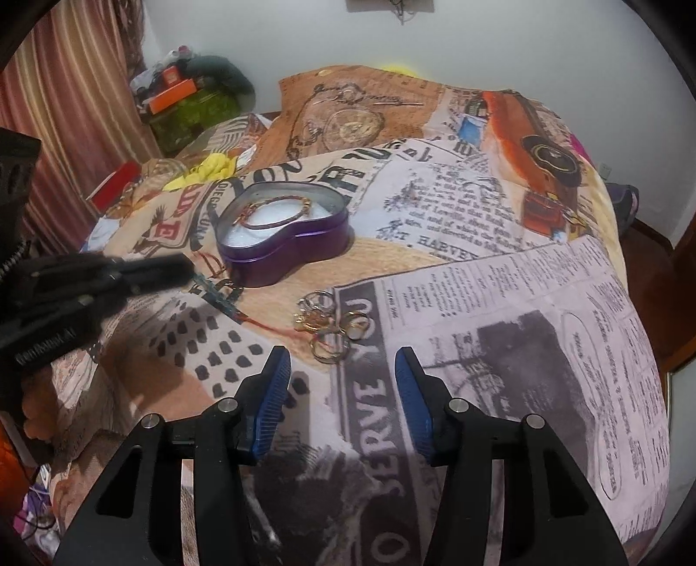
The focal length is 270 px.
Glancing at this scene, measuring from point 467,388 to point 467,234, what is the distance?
127 millimetres

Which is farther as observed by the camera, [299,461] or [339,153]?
[339,153]

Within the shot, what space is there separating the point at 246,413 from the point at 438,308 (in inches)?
5.02

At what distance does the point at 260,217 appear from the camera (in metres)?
0.205

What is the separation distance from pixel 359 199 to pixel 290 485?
0.230 m

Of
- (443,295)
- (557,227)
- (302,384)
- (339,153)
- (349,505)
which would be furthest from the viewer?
(339,153)

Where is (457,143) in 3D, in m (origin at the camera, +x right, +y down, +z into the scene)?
(0.170, -0.210, 0.321)

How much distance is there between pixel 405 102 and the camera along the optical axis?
44.8cm

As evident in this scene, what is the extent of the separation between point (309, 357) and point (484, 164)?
345 mm

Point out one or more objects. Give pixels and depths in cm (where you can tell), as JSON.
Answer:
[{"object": "newspaper-print spread", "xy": [478, 305], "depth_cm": 15.6}, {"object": "purple heart-shaped tin", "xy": [285, 241], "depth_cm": 17.4}, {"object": "yellow cloth", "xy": [209, 169], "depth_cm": 52.9}, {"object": "red-and-gold braided bracelet", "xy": [273, 213]}]

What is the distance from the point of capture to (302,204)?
0.679 feet

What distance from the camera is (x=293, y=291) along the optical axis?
0.181 metres

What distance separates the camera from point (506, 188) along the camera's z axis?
224 millimetres

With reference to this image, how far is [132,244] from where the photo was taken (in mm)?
283

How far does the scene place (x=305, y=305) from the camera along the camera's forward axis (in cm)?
17.3

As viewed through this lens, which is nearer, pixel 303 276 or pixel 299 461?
pixel 299 461

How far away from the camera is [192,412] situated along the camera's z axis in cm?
11.3

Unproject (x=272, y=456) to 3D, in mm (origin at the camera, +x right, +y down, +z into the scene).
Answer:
(-30, 74, 99)
